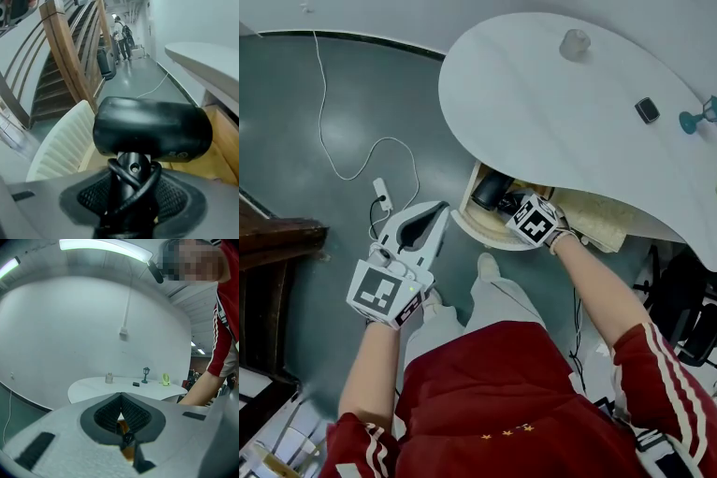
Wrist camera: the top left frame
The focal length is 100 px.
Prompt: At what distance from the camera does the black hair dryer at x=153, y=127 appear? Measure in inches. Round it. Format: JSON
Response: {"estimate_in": 3}

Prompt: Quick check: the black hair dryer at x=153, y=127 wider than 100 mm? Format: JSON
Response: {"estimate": false}

